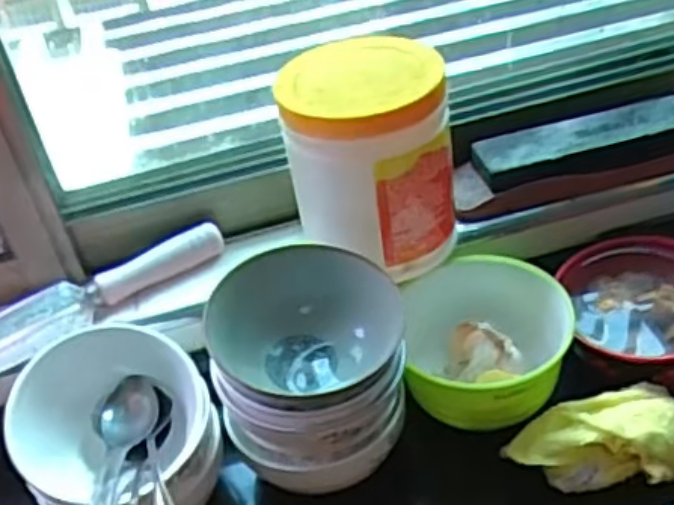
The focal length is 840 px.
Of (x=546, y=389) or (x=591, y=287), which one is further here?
(x=591, y=287)

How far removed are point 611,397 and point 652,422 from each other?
0.03 meters

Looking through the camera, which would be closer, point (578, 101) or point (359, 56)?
point (359, 56)

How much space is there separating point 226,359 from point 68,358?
11.0 cm

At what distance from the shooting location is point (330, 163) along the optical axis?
530mm

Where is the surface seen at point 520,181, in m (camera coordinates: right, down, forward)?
(0.133, -0.051, 0.605)

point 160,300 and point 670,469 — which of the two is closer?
point 670,469

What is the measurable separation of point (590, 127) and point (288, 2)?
0.59 m

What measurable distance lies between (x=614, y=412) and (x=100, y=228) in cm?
38.0

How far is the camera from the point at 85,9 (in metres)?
1.09

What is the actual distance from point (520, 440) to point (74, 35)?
79.2 cm

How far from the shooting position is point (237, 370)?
493 mm

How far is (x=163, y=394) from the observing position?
0.56 m

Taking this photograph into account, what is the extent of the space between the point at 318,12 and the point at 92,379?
705 millimetres

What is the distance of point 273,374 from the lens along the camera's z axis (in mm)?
507

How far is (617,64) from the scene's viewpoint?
67.5 centimetres

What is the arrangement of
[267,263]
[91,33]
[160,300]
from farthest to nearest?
[91,33]
[160,300]
[267,263]

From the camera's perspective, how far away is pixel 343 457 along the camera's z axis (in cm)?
51.4

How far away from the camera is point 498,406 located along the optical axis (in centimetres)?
52.3

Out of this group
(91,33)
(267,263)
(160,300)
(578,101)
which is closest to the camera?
(267,263)

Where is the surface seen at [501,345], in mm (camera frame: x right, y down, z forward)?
(110, 63, 562)

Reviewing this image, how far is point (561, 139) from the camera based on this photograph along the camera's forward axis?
61.9cm

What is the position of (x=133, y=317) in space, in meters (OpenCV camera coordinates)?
(-0.141, 0.045, 0.592)
